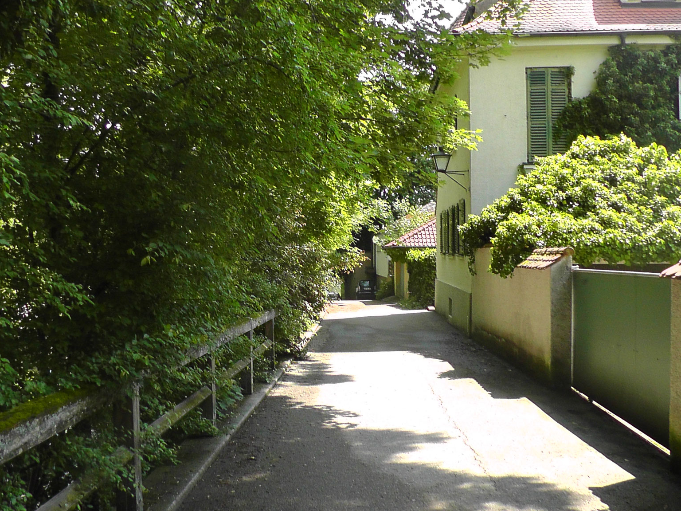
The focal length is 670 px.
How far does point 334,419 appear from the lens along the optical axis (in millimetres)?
8054

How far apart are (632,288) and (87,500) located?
5.94 meters

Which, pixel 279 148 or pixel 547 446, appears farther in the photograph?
pixel 547 446

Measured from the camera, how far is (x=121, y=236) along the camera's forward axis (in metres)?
4.27

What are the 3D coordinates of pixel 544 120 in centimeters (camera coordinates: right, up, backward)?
(522, 345, -1732)

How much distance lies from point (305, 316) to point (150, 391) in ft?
29.7

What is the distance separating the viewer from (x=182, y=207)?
410cm

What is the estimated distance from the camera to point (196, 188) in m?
4.37

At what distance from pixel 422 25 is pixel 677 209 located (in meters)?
5.56

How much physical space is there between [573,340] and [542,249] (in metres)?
1.82

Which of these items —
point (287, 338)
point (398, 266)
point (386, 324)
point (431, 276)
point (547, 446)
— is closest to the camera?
point (547, 446)

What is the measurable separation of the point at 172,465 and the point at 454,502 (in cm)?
247

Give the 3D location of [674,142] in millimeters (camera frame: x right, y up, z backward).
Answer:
(8111, 2744, -16521)

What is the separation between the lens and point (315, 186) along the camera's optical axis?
5.12 m

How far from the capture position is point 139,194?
421cm

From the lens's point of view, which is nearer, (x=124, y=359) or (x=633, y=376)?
(x=124, y=359)

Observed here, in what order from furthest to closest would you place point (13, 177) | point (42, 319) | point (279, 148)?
point (279, 148) → point (42, 319) → point (13, 177)

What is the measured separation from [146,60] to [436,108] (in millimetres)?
5654

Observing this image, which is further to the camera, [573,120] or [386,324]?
[386,324]

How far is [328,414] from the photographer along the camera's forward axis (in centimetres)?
833

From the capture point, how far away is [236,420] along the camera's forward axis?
7.65 meters

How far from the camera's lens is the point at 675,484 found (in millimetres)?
5409

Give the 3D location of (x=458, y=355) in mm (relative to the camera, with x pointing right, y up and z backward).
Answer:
(2408, -2047, -13847)
